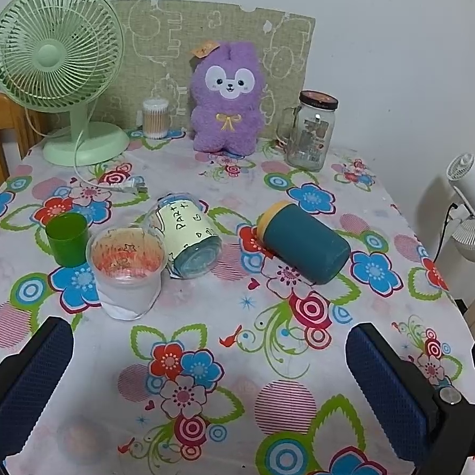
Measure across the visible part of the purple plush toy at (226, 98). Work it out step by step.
Actual size ≈ 12.4 cm
Opposite edges: (194, 98), (261, 98)
Size in the image = 261 − 194 = 67 px
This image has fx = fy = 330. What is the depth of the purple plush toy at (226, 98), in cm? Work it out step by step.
Distance = focal length × actual size / size in the image = 330 × 12.4 / 67 = 61.1 cm
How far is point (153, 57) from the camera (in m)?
0.60
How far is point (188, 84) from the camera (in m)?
0.64
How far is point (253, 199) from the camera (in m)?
0.51
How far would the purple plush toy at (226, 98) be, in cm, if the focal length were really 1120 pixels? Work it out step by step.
Distance = focal length × actual size / size in the image = 1120 × 12.4 / 67 = 207.3 cm
